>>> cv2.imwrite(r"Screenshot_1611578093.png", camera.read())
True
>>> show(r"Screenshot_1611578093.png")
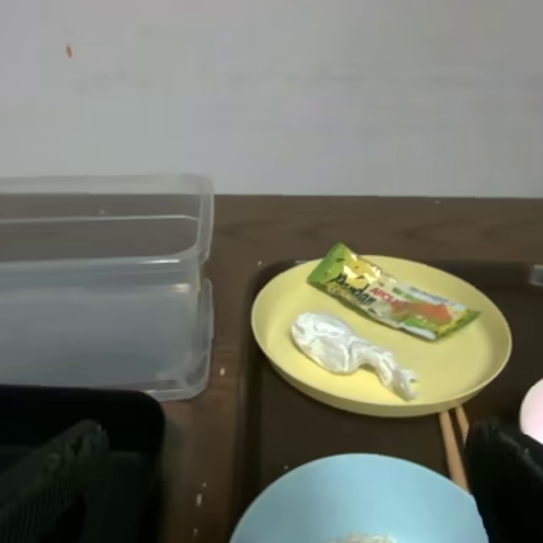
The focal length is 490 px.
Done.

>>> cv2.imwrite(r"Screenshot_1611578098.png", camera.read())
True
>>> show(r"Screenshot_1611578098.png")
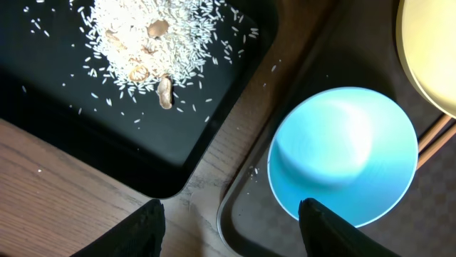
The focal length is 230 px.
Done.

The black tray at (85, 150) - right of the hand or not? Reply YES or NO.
NO

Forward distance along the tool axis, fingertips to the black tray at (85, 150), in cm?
10 cm

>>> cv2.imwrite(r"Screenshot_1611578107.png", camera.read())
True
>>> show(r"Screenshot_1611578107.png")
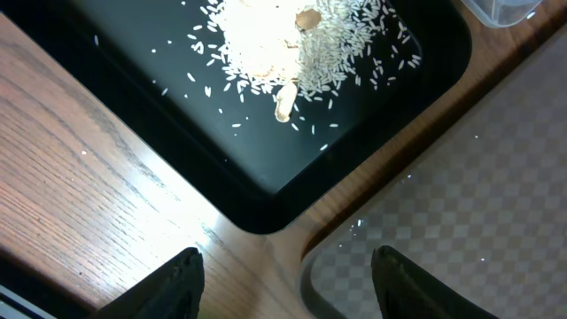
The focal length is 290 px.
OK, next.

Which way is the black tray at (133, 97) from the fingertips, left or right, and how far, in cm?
10 cm left

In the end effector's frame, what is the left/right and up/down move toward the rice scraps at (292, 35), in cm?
1 cm right and 6 cm up

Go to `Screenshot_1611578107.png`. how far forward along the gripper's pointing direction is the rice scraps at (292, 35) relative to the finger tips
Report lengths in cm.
14 cm

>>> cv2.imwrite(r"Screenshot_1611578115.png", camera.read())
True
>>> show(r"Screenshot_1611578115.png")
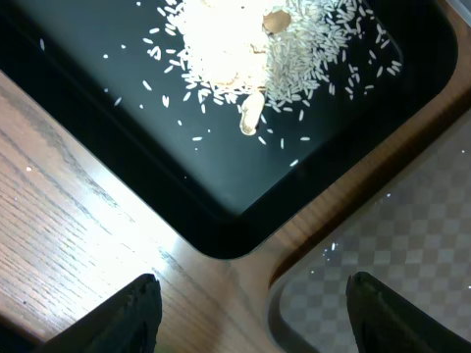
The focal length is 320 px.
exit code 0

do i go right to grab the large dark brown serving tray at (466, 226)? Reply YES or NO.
YES

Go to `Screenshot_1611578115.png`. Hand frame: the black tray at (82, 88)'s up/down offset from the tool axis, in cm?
3 cm up

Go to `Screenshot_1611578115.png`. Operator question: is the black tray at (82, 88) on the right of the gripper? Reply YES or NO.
NO

